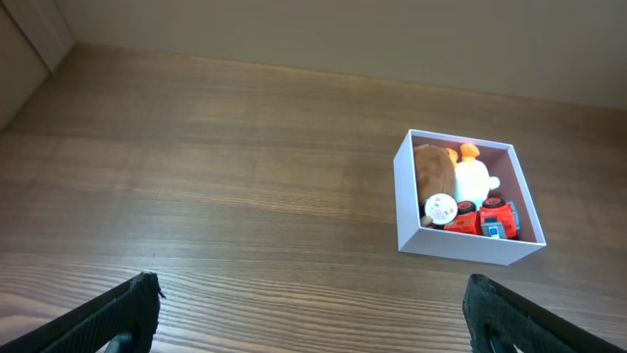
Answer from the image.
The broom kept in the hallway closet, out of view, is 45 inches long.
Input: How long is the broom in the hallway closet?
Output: The broom is 45 inches long.
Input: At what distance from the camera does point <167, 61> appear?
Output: About 721 millimetres.
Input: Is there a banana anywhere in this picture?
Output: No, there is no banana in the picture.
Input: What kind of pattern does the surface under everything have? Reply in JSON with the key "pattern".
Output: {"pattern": "wood grain"}
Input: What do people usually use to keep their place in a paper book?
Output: A bookmark
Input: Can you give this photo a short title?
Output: Box of Toys on a Wooden Surface
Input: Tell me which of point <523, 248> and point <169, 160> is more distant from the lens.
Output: Point <169, 160>.
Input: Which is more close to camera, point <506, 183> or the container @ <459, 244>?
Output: The container @ <459, 244>.
